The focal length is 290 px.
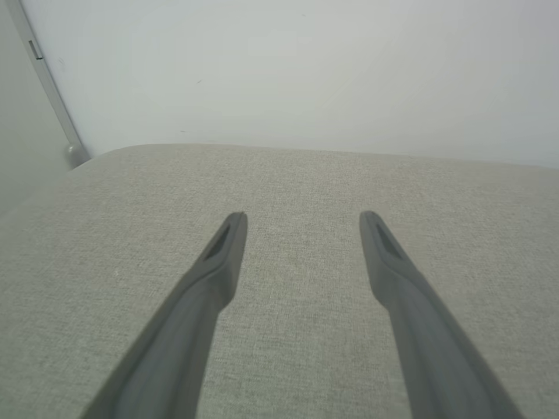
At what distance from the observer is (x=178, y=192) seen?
320mm

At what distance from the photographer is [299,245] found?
0.783ft

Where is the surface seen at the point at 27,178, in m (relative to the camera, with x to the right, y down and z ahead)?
(-0.521, -0.065, 0.625)

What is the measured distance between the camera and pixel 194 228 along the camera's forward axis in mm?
264

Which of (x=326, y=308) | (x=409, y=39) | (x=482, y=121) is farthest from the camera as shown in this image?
(x=482, y=121)

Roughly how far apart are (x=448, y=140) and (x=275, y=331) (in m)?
0.544

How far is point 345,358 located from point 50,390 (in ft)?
0.548

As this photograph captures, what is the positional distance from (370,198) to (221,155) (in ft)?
0.740

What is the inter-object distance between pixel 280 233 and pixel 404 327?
7.49 inches

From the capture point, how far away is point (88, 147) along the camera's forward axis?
75.4 centimetres

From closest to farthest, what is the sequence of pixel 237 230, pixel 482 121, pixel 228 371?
pixel 237 230 < pixel 228 371 < pixel 482 121

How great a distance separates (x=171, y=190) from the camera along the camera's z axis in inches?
12.72

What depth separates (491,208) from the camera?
0.863 ft

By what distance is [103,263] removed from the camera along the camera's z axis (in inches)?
9.47

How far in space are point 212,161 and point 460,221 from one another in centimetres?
30.3

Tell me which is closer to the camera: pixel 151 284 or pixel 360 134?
pixel 151 284

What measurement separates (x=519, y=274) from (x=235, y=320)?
0.700 feet

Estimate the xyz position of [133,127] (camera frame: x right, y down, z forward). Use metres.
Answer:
(-0.337, -0.191, 0.688)

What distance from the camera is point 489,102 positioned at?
0.479 meters

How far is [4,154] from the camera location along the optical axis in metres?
0.579

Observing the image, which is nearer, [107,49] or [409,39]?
[409,39]

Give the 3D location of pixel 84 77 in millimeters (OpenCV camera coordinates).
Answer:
(-419, -285, 637)

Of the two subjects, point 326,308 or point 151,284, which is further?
point 151,284
